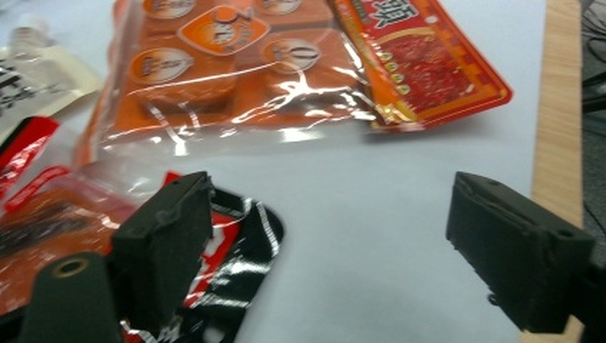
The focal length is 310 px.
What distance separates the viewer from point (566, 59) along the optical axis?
0.268 metres

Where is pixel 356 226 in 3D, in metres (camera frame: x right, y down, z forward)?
(0.028, 0.029, 0.163)

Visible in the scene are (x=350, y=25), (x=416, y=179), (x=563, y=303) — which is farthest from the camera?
(x=350, y=25)

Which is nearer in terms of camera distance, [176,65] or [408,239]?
[408,239]

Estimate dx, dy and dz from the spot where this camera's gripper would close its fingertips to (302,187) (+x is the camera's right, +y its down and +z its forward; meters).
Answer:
(-0.009, 0.003, 0.061)

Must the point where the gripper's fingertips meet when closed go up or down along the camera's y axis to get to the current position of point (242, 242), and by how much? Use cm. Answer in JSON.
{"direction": "down", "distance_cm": 2.7}

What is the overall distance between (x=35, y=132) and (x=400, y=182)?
0.677 feet

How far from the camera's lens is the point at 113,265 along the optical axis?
64 millimetres

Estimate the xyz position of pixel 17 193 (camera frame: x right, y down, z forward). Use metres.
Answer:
(-0.132, 0.011, 0.144)

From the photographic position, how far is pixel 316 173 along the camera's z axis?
17.8 centimetres

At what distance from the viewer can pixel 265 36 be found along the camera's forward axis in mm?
212

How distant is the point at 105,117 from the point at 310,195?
5.16 inches

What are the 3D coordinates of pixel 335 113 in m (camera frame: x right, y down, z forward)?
(0.021, -0.036, 0.196)

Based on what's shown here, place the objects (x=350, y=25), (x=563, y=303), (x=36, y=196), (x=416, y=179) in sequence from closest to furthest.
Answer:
(x=563, y=303) → (x=36, y=196) → (x=416, y=179) → (x=350, y=25)

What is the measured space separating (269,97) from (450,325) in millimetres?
154

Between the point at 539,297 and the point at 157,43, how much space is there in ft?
0.760

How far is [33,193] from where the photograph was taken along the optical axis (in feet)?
0.471

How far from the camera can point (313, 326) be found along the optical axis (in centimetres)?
13.8

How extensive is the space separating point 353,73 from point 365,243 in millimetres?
108

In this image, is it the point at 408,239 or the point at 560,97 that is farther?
the point at 560,97

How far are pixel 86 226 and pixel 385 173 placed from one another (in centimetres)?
15.2

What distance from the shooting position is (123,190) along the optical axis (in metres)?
0.156

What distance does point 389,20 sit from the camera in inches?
9.56

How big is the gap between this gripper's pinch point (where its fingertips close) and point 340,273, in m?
0.058

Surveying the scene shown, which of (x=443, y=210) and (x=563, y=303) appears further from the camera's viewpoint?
(x=443, y=210)

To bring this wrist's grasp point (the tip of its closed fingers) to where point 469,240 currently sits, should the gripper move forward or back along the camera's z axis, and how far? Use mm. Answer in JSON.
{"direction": "back", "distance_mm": 28}

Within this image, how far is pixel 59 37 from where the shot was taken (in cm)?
24.2
